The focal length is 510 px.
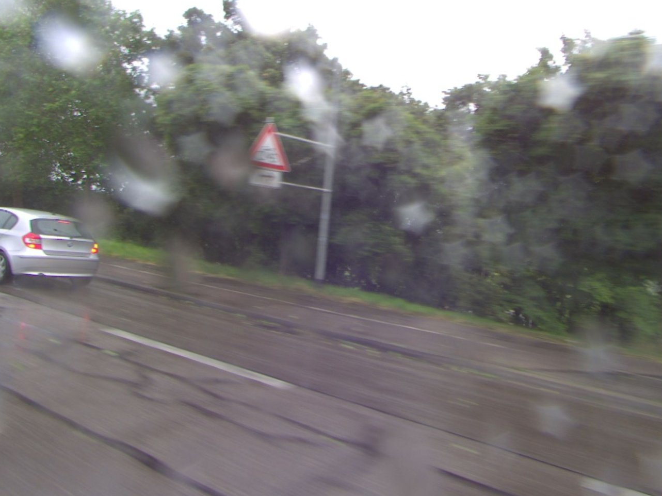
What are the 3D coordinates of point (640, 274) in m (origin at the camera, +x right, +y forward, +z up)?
(6.37, 10.16, -0.53)

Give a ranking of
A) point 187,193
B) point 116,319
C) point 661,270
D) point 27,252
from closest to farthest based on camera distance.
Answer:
1. point 116,319
2. point 27,252
3. point 661,270
4. point 187,193

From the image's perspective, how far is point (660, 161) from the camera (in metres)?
8.58

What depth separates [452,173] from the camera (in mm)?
16001

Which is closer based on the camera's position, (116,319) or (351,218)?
(116,319)

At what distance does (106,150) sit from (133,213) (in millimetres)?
2882

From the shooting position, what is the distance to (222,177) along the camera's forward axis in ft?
49.1

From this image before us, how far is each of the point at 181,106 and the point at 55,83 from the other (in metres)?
11.8

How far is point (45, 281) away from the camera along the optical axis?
947 centimetres

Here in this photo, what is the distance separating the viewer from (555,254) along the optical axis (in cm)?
1062

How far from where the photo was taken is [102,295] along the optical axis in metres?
10.1

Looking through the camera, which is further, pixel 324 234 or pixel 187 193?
pixel 187 193

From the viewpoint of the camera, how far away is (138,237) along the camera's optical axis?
2660cm

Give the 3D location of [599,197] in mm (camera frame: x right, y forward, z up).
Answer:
(5145, 9505, 937)

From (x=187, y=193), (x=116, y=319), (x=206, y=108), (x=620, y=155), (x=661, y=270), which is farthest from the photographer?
(x=187, y=193)

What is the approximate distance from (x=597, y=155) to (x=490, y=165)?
7.73 feet

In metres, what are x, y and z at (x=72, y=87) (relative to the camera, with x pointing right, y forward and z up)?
(-11.11, 22.55, 6.64)

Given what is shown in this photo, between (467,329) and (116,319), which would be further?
(467,329)

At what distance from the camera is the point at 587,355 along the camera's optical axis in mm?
8760

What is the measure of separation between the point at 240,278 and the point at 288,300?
3.14 metres

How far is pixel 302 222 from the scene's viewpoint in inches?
575

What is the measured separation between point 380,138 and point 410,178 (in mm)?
1297

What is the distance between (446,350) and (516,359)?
1.09 m
